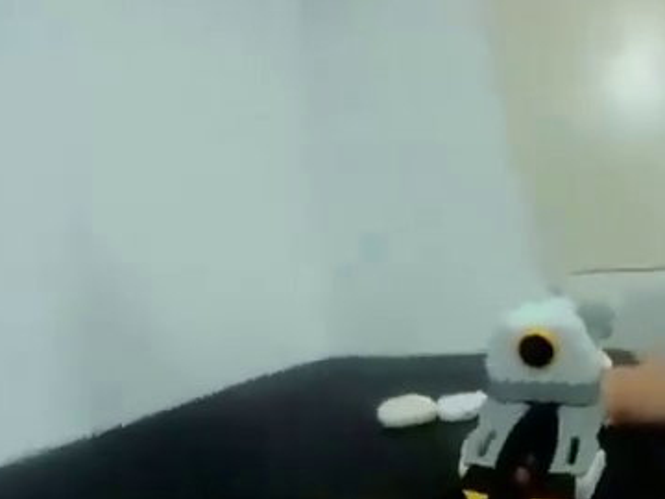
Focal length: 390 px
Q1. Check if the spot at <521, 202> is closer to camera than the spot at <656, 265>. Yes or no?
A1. No

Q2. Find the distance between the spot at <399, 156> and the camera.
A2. 33.9 inches

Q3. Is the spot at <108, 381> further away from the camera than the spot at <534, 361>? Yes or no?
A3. Yes

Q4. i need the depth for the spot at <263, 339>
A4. 31.3 inches

